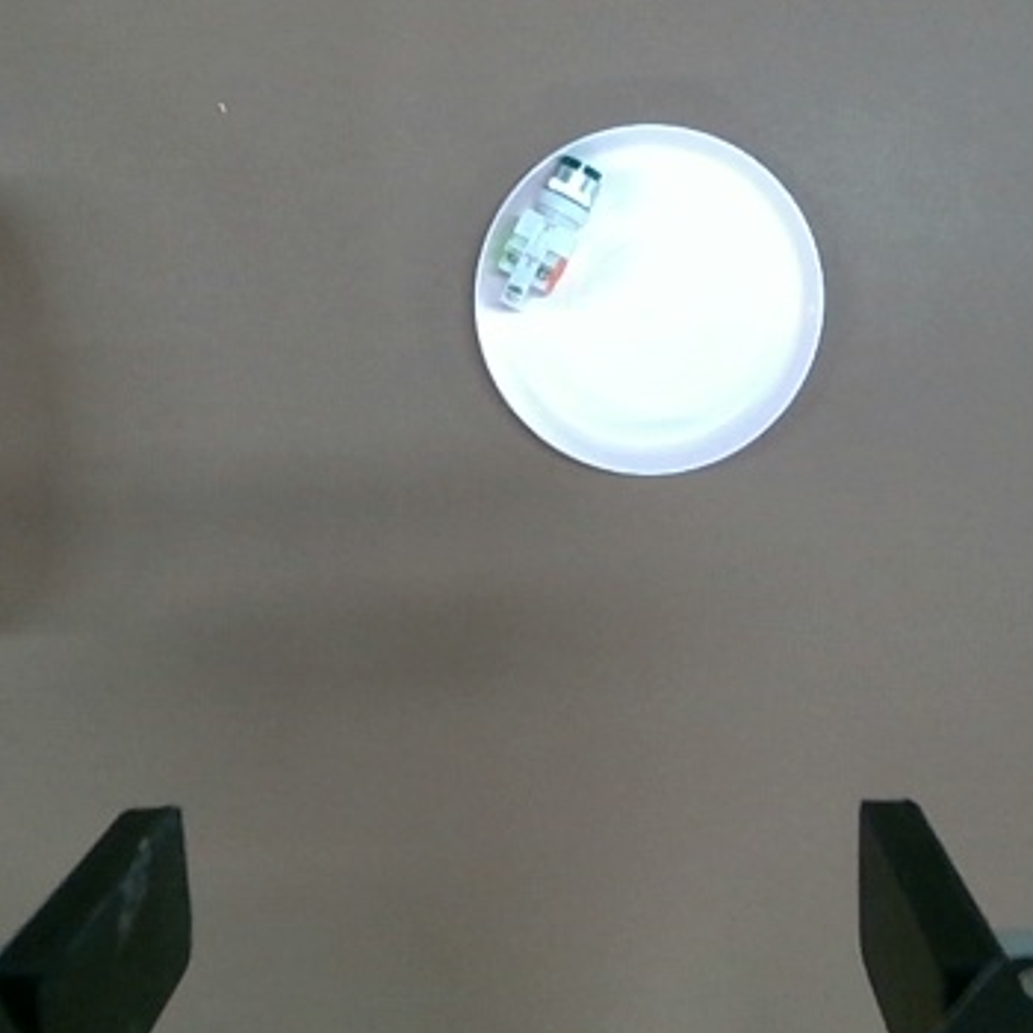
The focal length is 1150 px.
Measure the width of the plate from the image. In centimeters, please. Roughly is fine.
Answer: About 18 cm
